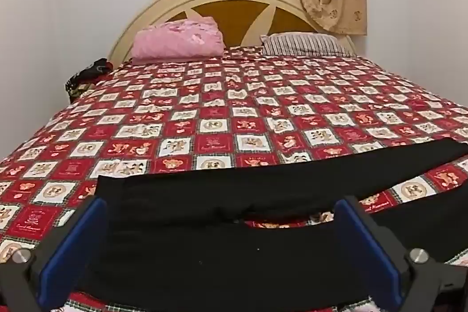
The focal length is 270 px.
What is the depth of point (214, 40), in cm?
158.9
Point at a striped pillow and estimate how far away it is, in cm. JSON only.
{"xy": [282, 43], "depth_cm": 162.8}
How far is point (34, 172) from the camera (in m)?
0.544
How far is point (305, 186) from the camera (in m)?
0.444
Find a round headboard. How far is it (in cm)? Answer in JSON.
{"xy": [248, 7], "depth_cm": 180.9}
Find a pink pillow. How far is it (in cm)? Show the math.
Pixel: (191, 37)
Opposite edges: (133, 44), (221, 35)
Span in pixels = sqrt((221 - 133)^2 + (44 - 35)^2) = 88 px
Physical span: about 54.3 cm
Distance from the camera = focal length * physical span / span in pixels = 270 * 54.3 / 88 = 166.6 cm
